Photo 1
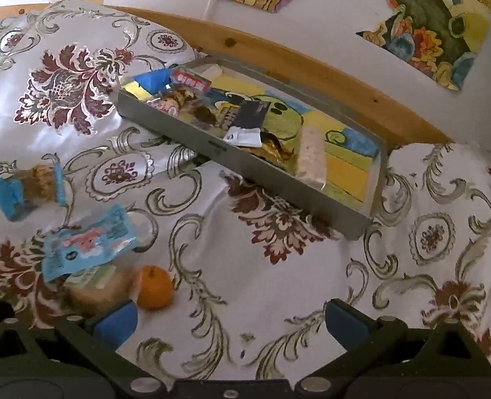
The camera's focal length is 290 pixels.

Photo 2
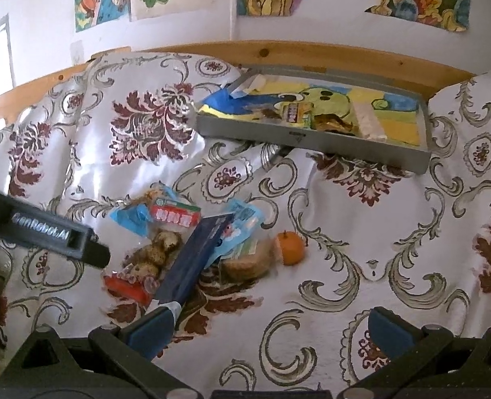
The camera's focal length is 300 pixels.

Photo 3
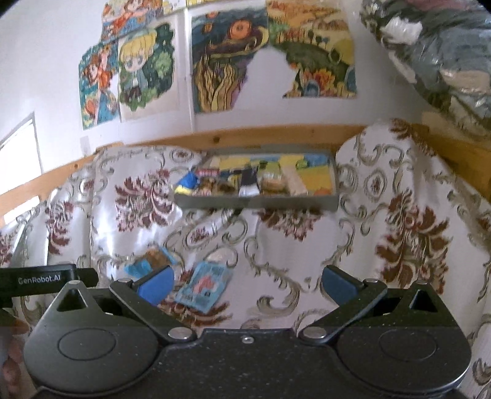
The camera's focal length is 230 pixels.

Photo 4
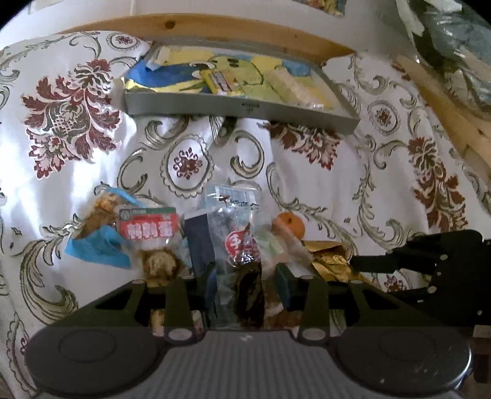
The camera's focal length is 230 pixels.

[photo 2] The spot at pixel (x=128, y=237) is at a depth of 13.6 inches.
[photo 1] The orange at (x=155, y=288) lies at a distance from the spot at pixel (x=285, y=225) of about 5.5 inches.
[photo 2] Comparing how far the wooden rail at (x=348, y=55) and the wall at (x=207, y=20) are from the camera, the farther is the wall.
